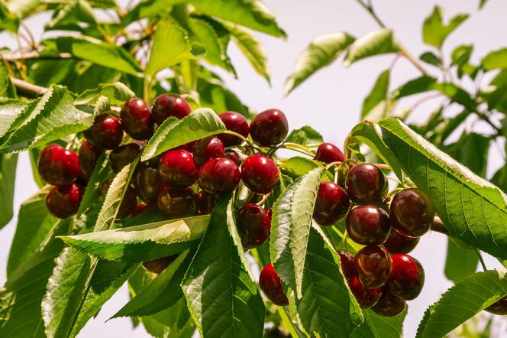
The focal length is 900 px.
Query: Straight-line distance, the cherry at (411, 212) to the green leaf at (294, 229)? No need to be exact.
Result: About 7 centimetres
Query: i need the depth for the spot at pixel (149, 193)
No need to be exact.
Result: About 50 centimetres
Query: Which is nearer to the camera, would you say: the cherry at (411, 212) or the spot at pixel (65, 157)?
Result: The cherry at (411, 212)
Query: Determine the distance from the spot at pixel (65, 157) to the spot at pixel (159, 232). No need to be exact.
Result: About 13 centimetres
